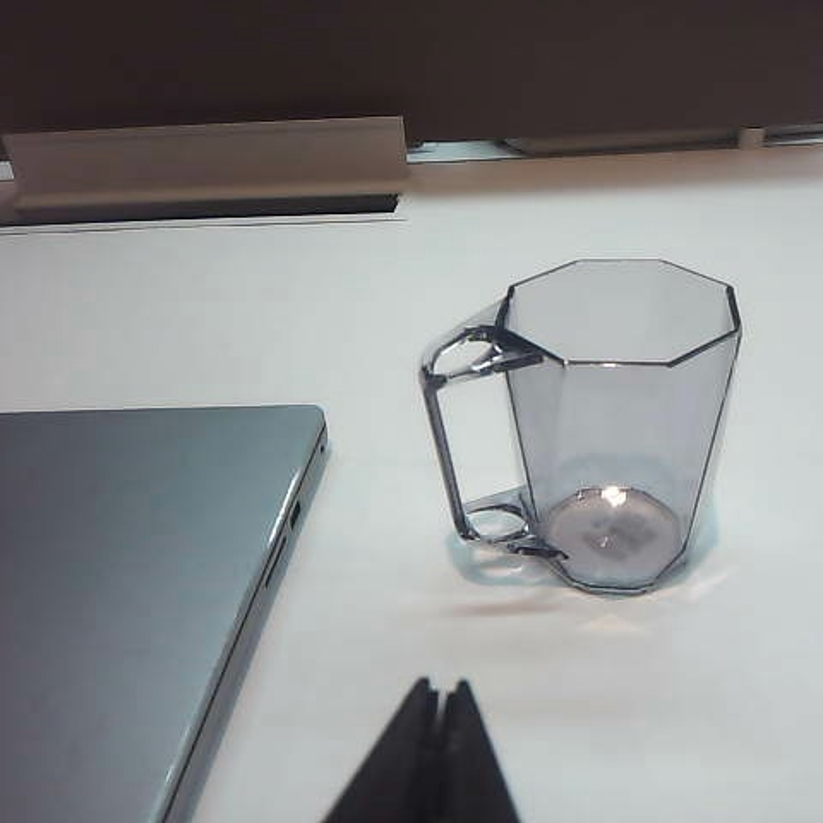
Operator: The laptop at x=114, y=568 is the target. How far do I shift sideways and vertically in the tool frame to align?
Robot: Left 0.14 meters / down 0.12 meters.
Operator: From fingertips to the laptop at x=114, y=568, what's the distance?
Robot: 0.24 meters.
